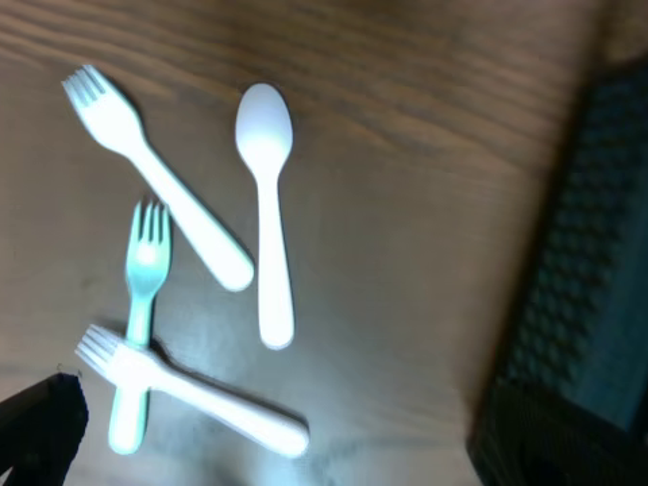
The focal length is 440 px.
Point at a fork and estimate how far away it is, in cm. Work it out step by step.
Position in the image: (107, 112)
Opposite edges: (71, 74), (251, 280)
Apparent size = √((251 - 71)² + (280 - 74)²) = 274 px
Actual size ≈ 16.3 cm
Distance from the camera = focal length × actual size / apparent size = 440 × 16.3 / 274 = 26.2 cm
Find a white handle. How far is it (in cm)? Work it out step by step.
Position in the image: (227, 261)
Opposite edges: (136, 147), (247, 285)
Apparent size = √((247 - 136)² + (285 - 147)²) = 177 px
Actual size ≈ 10.7 cm
Distance from the camera = focal length × actual size / apparent size = 440 × 10.7 / 177 = 26.6 cm
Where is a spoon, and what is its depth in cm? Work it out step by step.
Position in the image: (262, 128)
Opposite edges: (264, 84), (266, 344)
Apparent size = √((266 - 264)² + (344 - 84)²) = 260 px
Actual size ≈ 16.1 cm
Distance from the camera = focal length × actual size / apparent size = 440 × 16.1 / 260 = 27.2 cm
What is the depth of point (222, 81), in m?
0.26
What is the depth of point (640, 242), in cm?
27.9
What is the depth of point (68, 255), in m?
0.27
